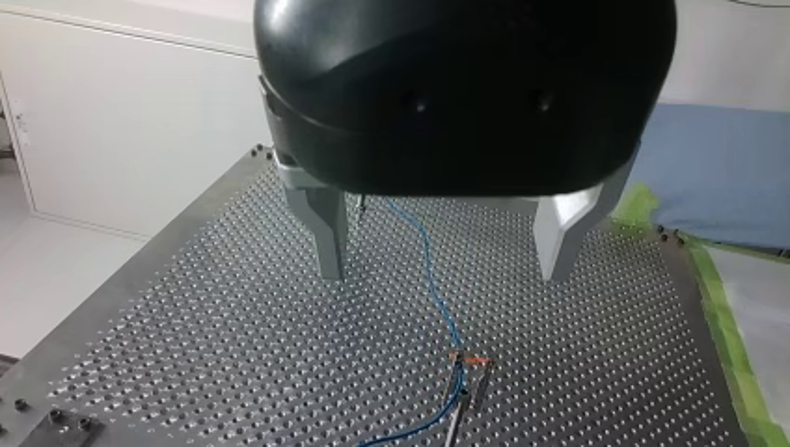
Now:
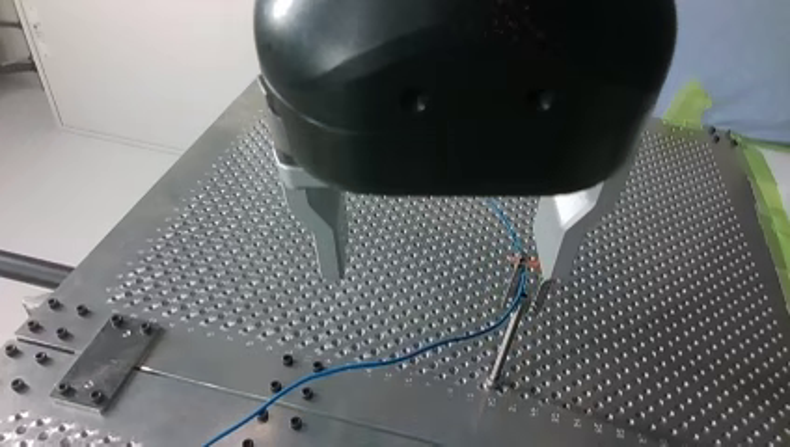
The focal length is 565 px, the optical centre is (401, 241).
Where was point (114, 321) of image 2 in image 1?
[52, 416]
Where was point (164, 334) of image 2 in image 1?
[104, 430]
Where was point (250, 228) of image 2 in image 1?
[203, 319]
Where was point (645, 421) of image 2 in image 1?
out of view
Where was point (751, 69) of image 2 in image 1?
[694, 173]
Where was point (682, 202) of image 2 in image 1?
[631, 298]
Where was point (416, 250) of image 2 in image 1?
[370, 341]
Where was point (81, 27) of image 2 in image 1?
[63, 118]
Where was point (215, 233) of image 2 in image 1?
[167, 325]
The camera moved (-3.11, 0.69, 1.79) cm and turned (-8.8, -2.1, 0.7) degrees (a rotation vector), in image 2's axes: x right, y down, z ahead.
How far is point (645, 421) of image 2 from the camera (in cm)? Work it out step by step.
Match in image 1: out of view, so can't triangulate
Depth ~ 53.3 cm
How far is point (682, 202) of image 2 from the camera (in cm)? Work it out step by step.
Match in image 1: (631, 298)
Lens distortion: small
Without the rotation = (631, 298) rotated by (8.8, 2.1, -0.7) degrees = (655, 208)
Disparity in x = 655 - 682 = -27 px
Pixels from centre = 655 - 401 = 254 px
Depth = (focal length * move right - pixels from centre * move ahead) / disparity = (565 * (-3.11) - 254 * 1.79) / (-27) = (-1757.15 - 454.66) / (-27) = -2211.81 / (-27) = 81.9 cm
